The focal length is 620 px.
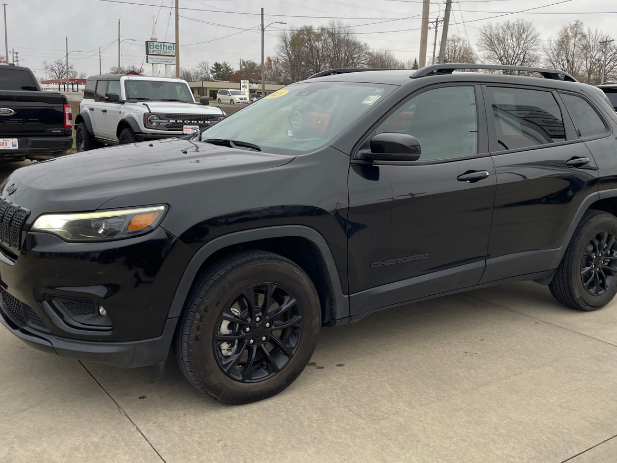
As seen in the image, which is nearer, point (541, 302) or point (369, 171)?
point (369, 171)

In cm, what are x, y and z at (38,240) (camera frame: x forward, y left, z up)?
(287, 123, -4)

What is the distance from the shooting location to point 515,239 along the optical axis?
4097mm

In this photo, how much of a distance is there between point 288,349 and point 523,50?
70114 millimetres

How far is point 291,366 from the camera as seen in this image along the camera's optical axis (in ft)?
10.8

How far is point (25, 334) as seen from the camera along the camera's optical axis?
305 cm

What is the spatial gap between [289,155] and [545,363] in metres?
2.03

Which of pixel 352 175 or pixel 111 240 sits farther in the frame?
pixel 352 175

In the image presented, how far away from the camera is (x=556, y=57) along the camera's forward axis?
66578 mm

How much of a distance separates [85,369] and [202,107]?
396 inches

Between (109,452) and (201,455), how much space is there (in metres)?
0.40

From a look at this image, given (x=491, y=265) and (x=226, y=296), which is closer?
(x=226, y=296)

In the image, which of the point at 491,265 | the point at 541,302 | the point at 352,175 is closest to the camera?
the point at 352,175

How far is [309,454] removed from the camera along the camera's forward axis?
2.81 meters

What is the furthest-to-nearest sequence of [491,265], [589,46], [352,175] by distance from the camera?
[589,46]
[491,265]
[352,175]

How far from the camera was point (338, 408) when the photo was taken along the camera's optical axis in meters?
3.22

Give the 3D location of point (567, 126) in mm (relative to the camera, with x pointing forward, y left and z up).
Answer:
(4477, -1905, 774)

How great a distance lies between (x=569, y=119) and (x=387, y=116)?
1.75 meters

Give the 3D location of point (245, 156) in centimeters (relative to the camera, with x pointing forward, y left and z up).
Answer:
(346, 35, 42)

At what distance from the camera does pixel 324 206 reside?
3246 millimetres

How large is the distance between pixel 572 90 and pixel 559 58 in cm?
6954

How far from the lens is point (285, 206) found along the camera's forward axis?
10.3 ft

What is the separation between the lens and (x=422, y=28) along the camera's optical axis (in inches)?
930
